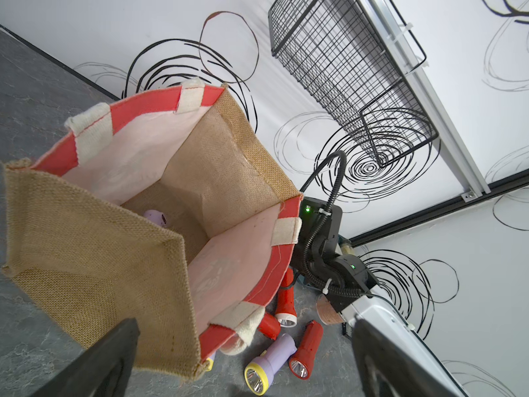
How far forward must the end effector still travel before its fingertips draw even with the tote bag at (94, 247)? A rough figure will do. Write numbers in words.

three inches

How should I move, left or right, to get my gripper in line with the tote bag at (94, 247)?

left

